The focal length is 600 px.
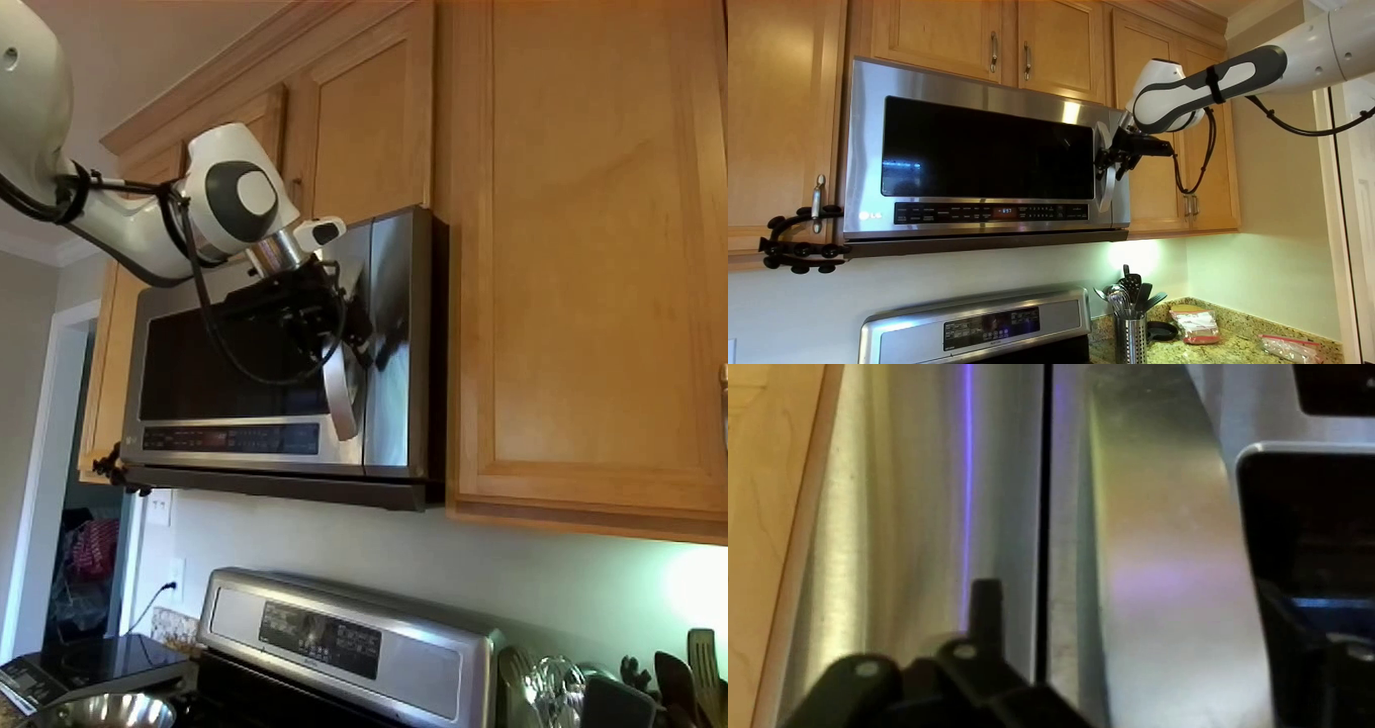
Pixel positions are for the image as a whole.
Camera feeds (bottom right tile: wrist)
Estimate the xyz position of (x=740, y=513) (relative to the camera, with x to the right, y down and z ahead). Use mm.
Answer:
(-157, -16, 295)

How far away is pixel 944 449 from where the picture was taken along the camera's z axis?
0.209 meters

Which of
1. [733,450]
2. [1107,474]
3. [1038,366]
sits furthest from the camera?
[733,450]

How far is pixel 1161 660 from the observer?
140mm

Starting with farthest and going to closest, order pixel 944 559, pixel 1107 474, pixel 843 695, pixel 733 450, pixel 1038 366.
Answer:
1. pixel 733 450
2. pixel 1038 366
3. pixel 944 559
4. pixel 1107 474
5. pixel 843 695

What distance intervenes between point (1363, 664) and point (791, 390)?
299mm

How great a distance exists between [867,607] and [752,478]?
0.162 metres

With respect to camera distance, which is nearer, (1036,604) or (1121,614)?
(1121,614)

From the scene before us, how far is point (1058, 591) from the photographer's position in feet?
0.621

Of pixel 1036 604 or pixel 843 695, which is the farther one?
pixel 1036 604

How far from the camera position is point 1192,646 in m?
0.141

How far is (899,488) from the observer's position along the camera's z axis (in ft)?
0.663

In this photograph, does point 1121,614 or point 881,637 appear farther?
point 881,637

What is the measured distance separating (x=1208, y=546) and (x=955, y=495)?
0.289ft

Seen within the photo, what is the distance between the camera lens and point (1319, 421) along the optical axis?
21.6cm

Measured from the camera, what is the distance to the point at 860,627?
180 millimetres

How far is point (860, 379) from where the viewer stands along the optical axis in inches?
8.68

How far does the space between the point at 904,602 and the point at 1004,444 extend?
65mm

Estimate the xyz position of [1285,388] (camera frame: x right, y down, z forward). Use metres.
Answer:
(0.083, -0.056, 0.221)

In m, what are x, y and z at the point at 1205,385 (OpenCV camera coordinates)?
(0.055, -0.057, 0.221)

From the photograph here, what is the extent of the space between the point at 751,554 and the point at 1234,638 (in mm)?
238

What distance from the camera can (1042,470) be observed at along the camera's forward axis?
207 mm

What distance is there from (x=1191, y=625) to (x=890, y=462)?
11.8 centimetres
